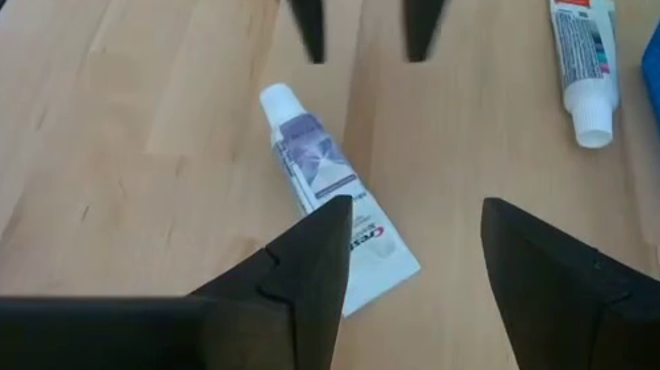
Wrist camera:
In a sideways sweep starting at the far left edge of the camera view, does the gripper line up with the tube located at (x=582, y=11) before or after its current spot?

After.

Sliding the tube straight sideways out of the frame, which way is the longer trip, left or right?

Left.

